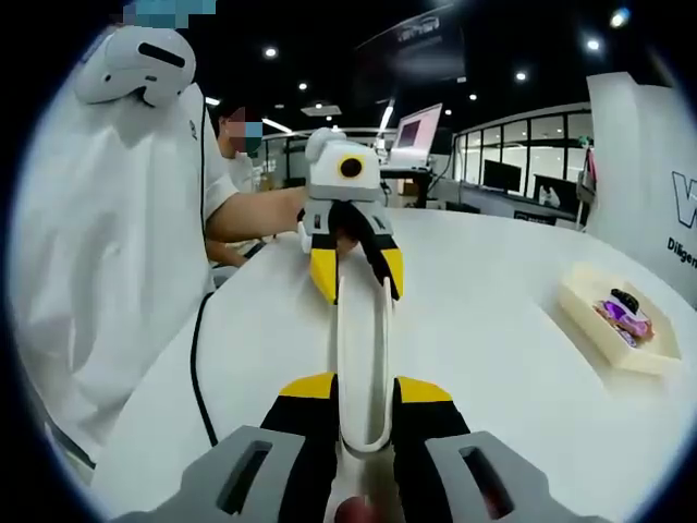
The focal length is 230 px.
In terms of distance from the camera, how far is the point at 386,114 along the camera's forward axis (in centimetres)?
443.7

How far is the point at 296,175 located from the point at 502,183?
448.7 cm

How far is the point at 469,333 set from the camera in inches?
6.54

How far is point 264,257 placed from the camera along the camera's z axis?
1.010 feet

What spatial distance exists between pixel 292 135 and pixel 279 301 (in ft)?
19.186

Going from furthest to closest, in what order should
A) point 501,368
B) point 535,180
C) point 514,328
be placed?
1. point 535,180
2. point 514,328
3. point 501,368

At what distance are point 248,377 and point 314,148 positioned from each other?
22.6 cm

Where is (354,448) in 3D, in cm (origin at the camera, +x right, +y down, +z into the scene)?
(-0.4, 8.2, 8.4)

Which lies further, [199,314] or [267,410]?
[199,314]

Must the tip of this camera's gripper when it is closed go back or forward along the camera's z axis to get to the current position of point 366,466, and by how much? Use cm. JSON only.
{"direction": "back", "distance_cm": 4.8}

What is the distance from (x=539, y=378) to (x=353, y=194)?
247 mm

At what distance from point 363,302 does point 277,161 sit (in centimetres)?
585.5

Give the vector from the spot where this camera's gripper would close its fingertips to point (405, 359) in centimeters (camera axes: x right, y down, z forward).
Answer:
(1.8, 0.3, 1.7)

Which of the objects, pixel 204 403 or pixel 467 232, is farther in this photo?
pixel 467 232

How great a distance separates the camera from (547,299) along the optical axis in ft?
0.686

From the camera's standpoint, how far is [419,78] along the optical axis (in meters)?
3.005

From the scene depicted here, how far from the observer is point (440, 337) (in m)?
0.164

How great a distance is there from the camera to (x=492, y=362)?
13.5 centimetres

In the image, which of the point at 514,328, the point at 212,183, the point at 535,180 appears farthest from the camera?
the point at 535,180

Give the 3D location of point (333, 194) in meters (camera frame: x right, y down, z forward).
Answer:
(-0.031, -0.085, 0.241)

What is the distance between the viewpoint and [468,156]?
5298 millimetres

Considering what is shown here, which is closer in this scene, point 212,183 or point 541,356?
point 541,356

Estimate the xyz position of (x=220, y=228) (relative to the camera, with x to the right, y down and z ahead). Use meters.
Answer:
(-0.235, -0.073, 0.326)

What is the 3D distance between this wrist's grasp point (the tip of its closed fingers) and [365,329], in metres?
0.048

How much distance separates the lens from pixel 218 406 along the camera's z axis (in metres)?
0.097

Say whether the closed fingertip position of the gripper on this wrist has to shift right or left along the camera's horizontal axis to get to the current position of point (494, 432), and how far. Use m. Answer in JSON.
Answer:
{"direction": "right", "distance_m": 0.060}

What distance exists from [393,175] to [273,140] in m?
5.464
